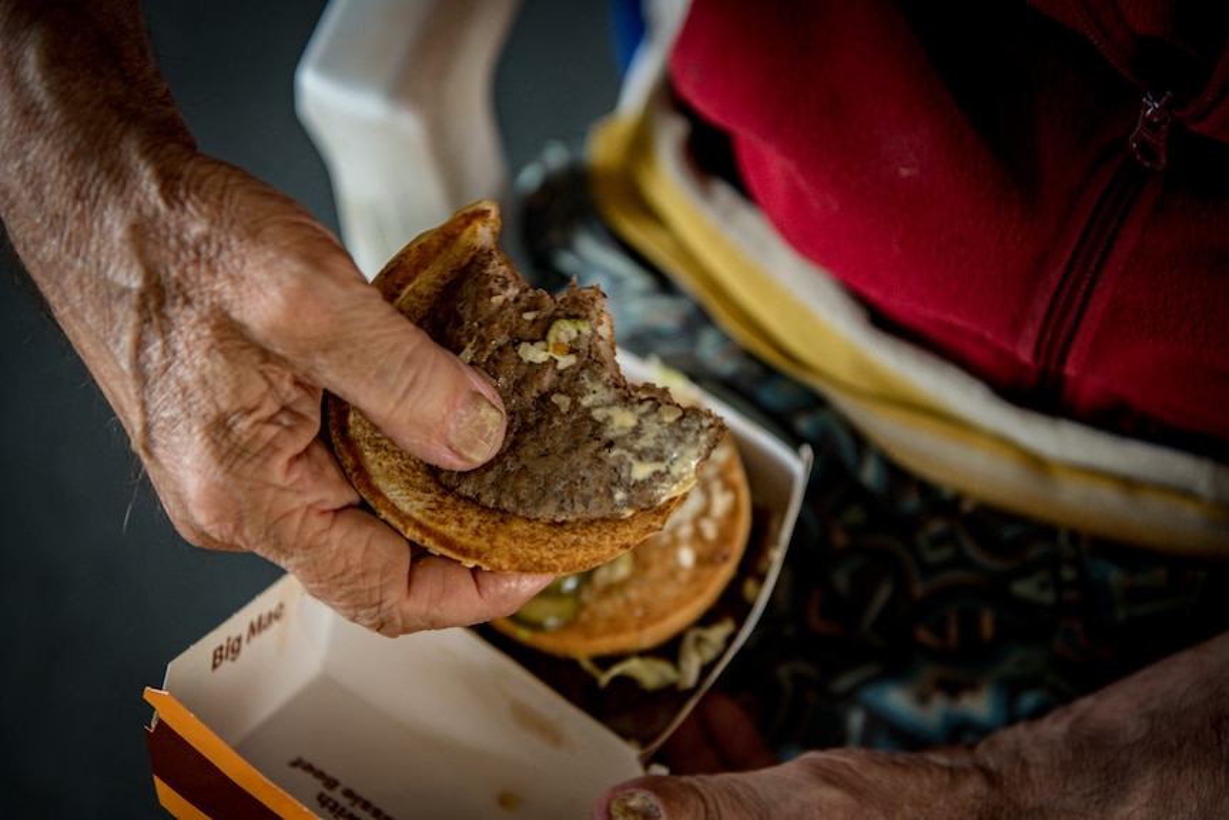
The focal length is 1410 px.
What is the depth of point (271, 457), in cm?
30.6
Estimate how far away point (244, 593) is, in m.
0.333
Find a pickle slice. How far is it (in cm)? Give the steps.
Location: (552, 603)
Edge pixels: (518, 625), (586, 576)
Apparent span = √((586 - 518)² + (625 - 576)²) = 84 px
Real span ≈ 2.4 cm
Distance = focal length · real span / apparent span = 1410 · 2.4 / 84 = 40.3 cm
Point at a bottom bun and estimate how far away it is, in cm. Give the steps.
Location: (648, 575)
Edge pixels: (536, 649), (750, 501)
Apparent span = √((750 - 536)² + (649 - 501)²) = 260 px
Real span ≈ 7.5 cm
Distance = focal length · real span / apparent span = 1410 · 7.5 / 260 = 40.7 cm
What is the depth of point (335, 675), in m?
0.366
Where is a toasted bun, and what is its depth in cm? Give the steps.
Location: (528, 421)
Edge pixels: (405, 247), (590, 566)
Apparent span = √((590 - 405)² + (566 - 247)²) = 369 px
Real span ≈ 8.5 cm
Distance = focal length · real span / apparent span = 1410 · 8.5 / 369 = 32.5 cm
